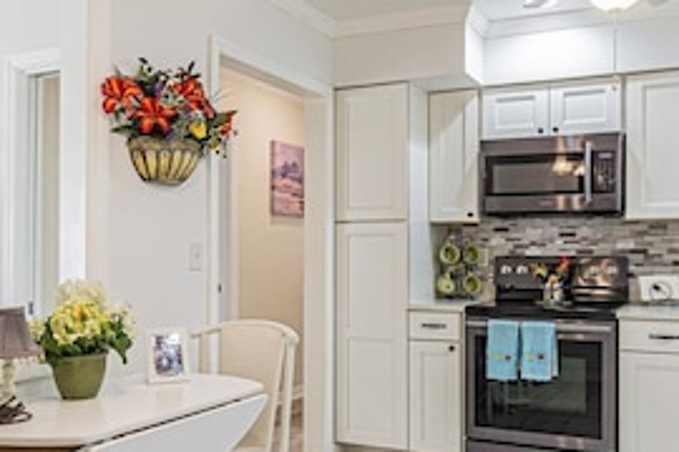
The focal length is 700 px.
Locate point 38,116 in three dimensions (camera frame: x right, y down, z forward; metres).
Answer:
(-1.46, -0.52, 3.63)

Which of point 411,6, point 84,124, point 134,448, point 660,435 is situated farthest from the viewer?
point 411,6

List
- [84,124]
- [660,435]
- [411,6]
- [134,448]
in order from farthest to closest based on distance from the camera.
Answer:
[411,6] → [660,435] → [84,124] → [134,448]

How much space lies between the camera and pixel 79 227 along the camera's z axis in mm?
2492

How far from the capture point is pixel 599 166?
363 centimetres

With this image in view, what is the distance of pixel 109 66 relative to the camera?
2.56 m

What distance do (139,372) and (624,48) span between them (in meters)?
2.86

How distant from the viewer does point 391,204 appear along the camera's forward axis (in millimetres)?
3945

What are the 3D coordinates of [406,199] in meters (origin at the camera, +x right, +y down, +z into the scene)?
(0.39, -0.14, 3.90)

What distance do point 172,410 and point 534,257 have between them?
2619 mm

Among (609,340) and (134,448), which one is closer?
(134,448)

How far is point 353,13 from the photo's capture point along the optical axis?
12.9 ft

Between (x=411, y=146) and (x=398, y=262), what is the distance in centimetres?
65

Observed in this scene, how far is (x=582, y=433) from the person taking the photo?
3.33 meters

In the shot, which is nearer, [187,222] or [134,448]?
[134,448]

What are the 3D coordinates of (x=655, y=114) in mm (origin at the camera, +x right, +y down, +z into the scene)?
(1677, -584, 3596)

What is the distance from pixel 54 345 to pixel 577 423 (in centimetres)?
248

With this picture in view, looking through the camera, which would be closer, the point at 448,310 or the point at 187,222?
the point at 187,222

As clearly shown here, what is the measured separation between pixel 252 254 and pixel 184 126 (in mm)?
2555

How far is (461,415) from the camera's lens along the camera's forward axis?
3.68 meters

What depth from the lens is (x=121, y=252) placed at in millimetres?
2582

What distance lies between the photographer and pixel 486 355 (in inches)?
140

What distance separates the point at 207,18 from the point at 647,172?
2318 millimetres
